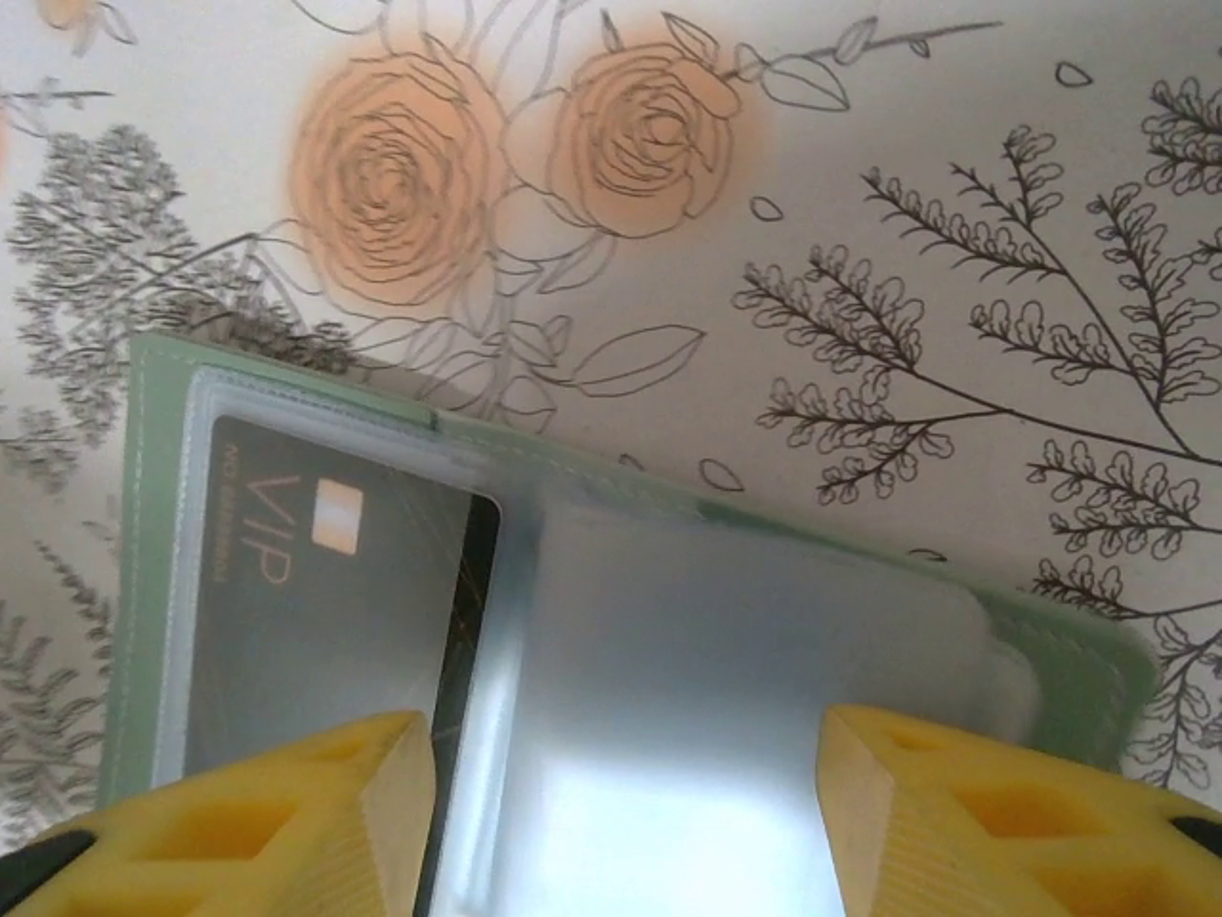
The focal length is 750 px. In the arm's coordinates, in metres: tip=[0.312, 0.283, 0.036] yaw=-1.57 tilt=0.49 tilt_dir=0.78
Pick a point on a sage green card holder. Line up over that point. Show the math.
Sage green card holder: pixel (625, 644)
Going straight down, the gripper lands at: (654, 703)
Offset right in the image ≈ -0.005 m
Offset up in the image ≈ 0.008 m
Image right, in the arm's axes = (cos(yaw), sin(yaw)) = (cos(-1.57), sin(-1.57)) = (0.001, -1.000)
Image up, in the arm's axes = (-sin(yaw), cos(yaw)) = (1.000, 0.001)
Move = offset right * image right + offset up * image up = -0.005 * (0.001, -1.000) + 0.008 * (1.000, 0.001) = (0.008, 0.005) m
New position = tip + move = (0.312, 0.283) + (0.008, 0.005) = (0.320, 0.288) m
Distance to move = sqrt(0.008^2 + 0.005^2) = 0.009 m
Lined up already (within 0.02 m)? 0.009 < 0.02, so yes
